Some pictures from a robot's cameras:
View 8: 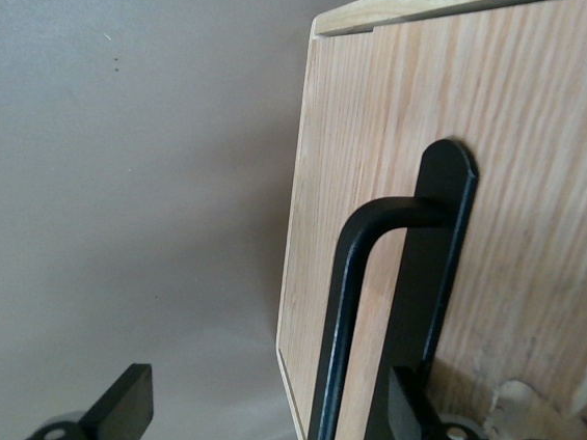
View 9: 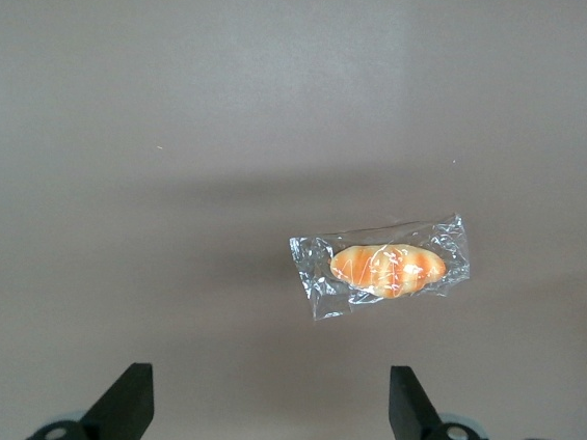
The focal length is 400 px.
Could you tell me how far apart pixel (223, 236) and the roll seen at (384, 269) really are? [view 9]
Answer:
about 18.8 cm
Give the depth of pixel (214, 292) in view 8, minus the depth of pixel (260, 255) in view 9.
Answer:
-7.3 cm
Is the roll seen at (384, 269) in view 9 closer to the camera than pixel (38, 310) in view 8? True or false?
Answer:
false
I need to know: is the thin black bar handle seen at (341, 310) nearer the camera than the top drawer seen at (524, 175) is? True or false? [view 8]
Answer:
false
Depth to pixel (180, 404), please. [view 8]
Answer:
about 44.9 cm
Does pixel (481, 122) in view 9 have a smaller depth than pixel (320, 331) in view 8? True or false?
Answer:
false
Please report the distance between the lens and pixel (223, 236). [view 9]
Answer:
about 47.2 cm
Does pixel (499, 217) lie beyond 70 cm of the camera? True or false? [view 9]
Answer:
false
